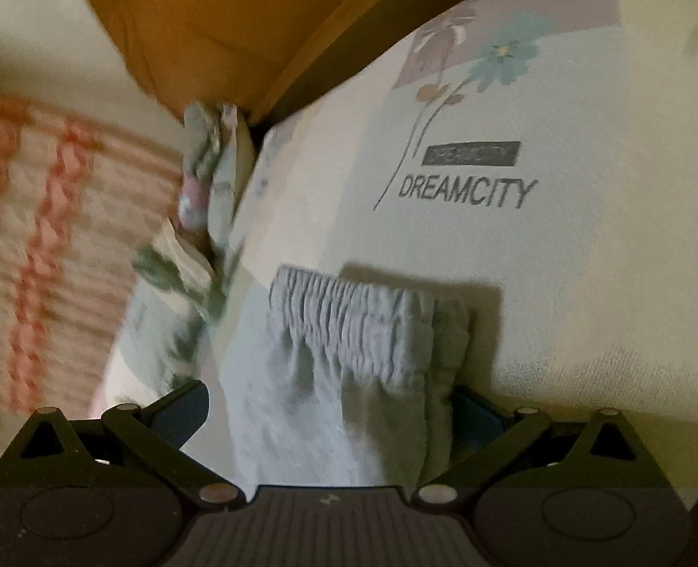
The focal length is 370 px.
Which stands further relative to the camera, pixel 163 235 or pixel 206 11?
pixel 163 235

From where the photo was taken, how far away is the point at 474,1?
21.7cm

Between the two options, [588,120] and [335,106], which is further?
[335,106]

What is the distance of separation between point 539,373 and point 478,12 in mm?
251

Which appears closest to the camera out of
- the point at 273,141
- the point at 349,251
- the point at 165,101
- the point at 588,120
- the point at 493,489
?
the point at 493,489

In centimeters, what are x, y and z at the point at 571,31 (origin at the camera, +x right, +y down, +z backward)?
(11.3, -12.9, -13.1)

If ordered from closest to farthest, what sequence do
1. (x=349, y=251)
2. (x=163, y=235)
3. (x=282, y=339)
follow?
(x=282, y=339)
(x=349, y=251)
(x=163, y=235)

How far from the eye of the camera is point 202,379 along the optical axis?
0.662m

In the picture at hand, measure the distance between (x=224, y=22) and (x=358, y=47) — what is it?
0.794 feet

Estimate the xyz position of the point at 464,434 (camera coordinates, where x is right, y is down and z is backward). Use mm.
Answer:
(41, 52, -119)

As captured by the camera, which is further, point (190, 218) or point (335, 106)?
point (190, 218)

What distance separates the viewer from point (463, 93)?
0.661 ft

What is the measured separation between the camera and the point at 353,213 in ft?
0.958

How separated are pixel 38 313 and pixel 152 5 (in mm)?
2516

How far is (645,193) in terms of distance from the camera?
9.5cm

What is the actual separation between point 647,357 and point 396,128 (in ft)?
0.786

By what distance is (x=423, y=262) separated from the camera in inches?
7.57

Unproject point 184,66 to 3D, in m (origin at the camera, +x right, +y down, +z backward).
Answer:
(-0.381, -0.521, -0.711)

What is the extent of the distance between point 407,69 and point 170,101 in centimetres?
125.9

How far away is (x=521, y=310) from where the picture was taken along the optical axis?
0.428 feet

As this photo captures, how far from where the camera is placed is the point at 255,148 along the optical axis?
3.153 feet

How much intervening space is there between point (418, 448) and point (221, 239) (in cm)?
88.3

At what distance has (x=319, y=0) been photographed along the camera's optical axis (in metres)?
0.325
